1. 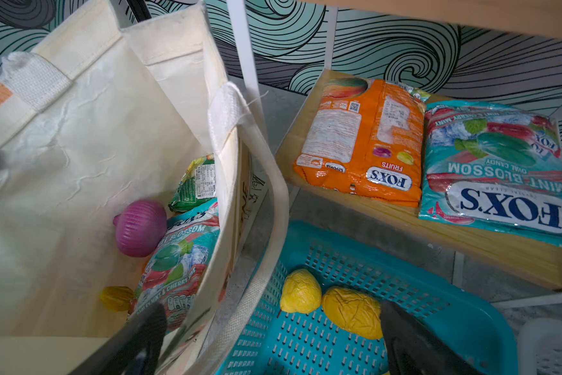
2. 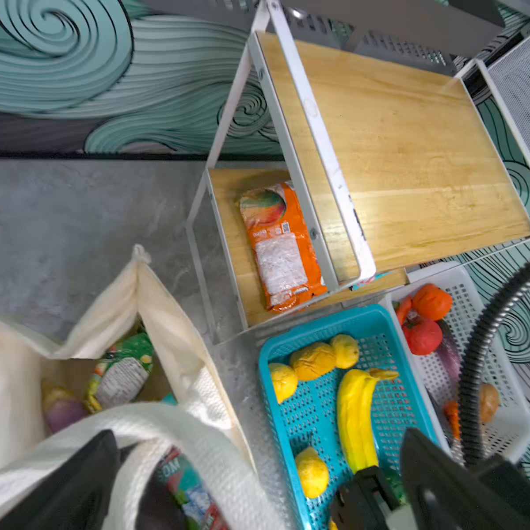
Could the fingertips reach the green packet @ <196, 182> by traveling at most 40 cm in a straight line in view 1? yes
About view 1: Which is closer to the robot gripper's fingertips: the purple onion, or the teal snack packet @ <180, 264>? the teal snack packet
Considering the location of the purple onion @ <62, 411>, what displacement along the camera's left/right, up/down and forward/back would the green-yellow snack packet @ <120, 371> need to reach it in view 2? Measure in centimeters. left 4.3 cm, down 2.7 cm, back 3.3 cm
